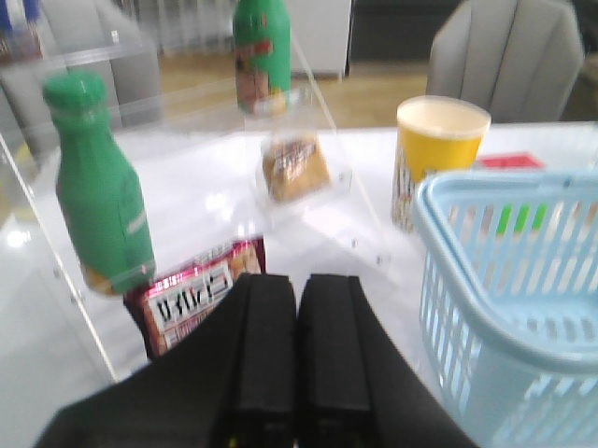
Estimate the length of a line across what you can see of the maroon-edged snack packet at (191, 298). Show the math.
Actual size ~ 13.4 cm
Edge pixels: (138, 326), (264, 260)
Size in the image = sqrt((264 - 138)**2 + (326 - 260)**2) = 142 px
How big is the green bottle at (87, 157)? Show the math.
Actual size ~ 19.1 cm
Edge pixels: (61, 74), (129, 289)
Size in the image = sqrt((129 - 61)**2 + (289 - 74)**2) = 225 px
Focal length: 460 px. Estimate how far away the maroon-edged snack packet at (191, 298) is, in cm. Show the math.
Distance = focal length * actual size / size in the image = 460 * 13.4 / 142 = 43.4 cm
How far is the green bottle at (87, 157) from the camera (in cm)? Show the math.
Distance = focal length * actual size / size in the image = 460 * 19.1 / 225 = 39.0 cm
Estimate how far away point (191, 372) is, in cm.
7.4
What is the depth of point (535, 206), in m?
0.48
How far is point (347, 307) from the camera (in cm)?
9.7
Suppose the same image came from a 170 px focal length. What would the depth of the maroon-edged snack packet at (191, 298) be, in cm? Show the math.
Distance = focal length * actual size / size in the image = 170 * 13.4 / 142 = 16.0 cm
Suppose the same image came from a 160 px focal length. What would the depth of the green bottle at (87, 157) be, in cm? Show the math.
Distance = focal length * actual size / size in the image = 160 * 19.1 / 225 = 13.6 cm
